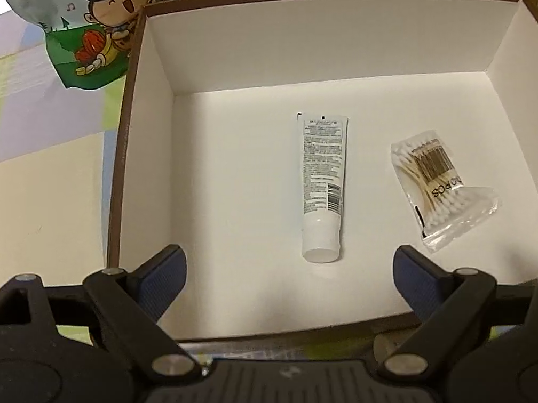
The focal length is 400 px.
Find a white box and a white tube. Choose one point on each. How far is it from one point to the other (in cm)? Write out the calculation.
White box: at (219, 80), depth ~ 36.6 cm
White tube: at (320, 134), depth ~ 34.4 cm
Difference in the image plane ~ 10.6 cm
Depth difference = 36.6 - 34.4 = 2.2 cm
Straight-line distance = sqrt(difference in the image plane**2 + depth difference**2) = sqrt(10.6**2 + 2.2**2) = 10.8 cm
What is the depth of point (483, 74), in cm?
39.2
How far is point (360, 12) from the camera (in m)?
0.312
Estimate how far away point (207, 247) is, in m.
0.302
